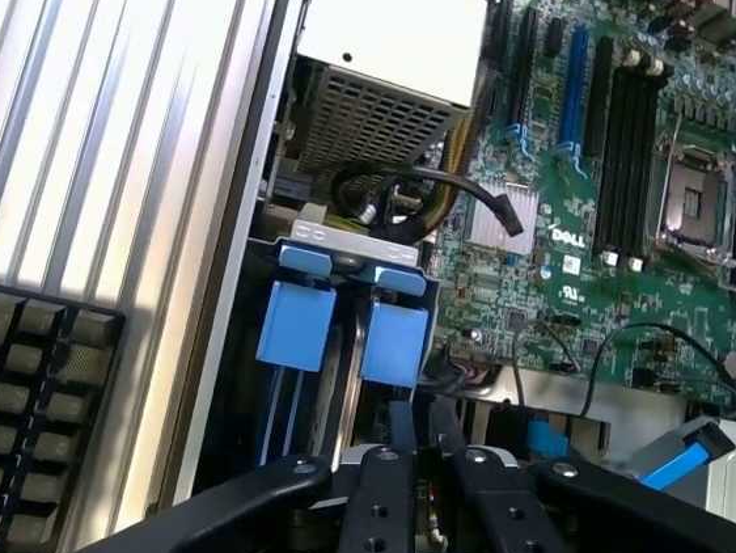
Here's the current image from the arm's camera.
How much further from the lens than the surface at <67, 324> is the green motherboard near <579, 233>?
Answer: 8.2 cm
Please report how much more distance separates the camera from the surface at <646, 439> than from the surface at <63, 485>.
Answer: 10.2 cm
Going by depth from the camera, is the surface at <335, 85> the nearer one relative to the surface at <193, 243>?
Answer: Yes
